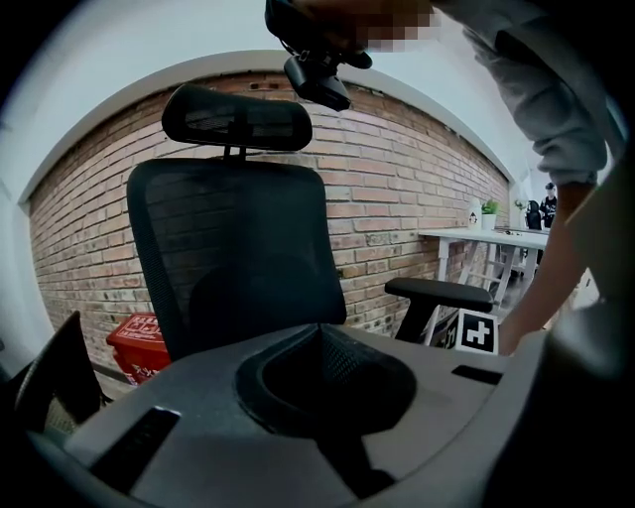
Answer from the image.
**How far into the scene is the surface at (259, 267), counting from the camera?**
around 36.4 centimetres

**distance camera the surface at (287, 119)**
around 31.6 centimetres

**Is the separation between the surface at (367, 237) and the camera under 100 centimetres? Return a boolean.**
true

